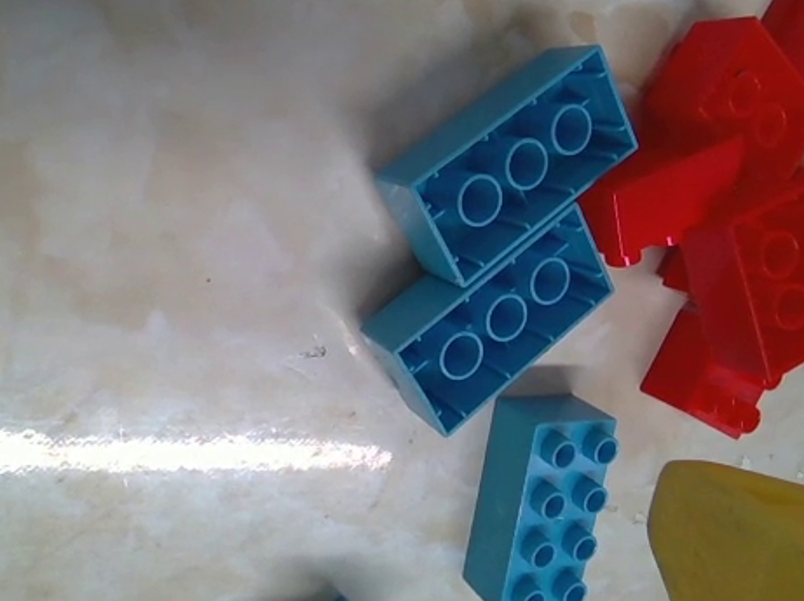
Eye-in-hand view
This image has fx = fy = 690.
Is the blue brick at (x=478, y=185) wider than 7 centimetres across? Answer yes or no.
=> No
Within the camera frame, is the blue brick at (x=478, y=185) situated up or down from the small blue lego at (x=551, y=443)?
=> Up
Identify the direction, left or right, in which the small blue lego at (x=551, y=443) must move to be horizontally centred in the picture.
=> Left
